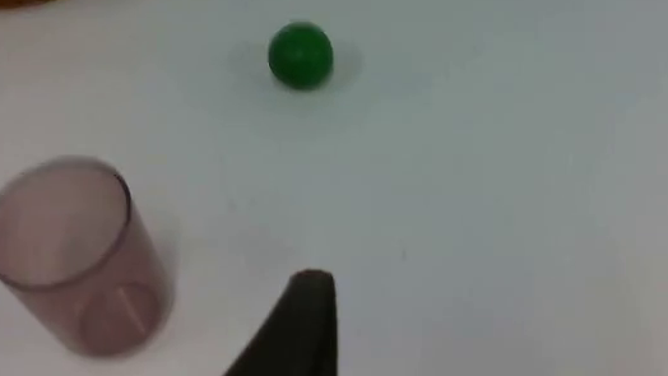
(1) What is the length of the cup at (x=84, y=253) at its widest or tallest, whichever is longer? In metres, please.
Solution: 0.106m.
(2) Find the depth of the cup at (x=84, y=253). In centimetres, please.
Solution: 42.3cm.
